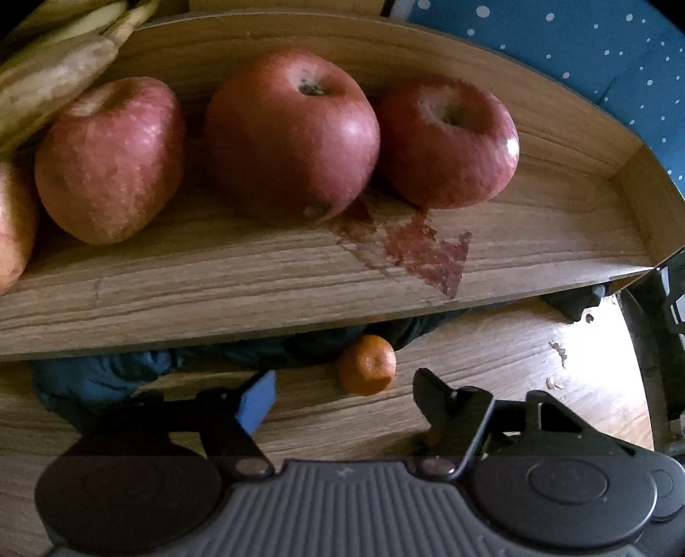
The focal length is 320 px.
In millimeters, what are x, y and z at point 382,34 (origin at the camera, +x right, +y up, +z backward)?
(16, 116, -104)

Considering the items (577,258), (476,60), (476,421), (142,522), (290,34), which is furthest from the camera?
(577,258)

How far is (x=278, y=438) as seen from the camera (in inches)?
5.91

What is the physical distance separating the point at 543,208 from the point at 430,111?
0.117 m

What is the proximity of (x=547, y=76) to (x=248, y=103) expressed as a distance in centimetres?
18.6

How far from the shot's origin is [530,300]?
0.729 ft

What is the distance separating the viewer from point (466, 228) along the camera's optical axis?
14.6 cm

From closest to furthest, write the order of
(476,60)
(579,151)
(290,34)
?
(290,34) < (476,60) < (579,151)

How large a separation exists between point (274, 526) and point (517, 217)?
18.2 centimetres

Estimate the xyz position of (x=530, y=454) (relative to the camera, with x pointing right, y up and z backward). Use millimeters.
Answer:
(41, -35, -55)

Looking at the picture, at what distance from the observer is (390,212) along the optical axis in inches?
5.41

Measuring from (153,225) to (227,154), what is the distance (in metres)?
0.048

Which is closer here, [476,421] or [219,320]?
[476,421]

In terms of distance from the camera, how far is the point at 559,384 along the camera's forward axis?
0.649 feet

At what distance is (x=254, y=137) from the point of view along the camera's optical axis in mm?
84

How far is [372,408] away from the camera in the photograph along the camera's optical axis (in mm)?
167

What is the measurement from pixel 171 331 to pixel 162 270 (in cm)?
2.4

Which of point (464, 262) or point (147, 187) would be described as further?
point (464, 262)

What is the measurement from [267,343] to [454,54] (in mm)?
170

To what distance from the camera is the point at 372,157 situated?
3.97 inches

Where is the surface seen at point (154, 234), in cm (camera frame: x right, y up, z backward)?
(-7.7, 2.5, -10.9)

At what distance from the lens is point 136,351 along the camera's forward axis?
0.106 metres

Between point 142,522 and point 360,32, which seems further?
point 360,32
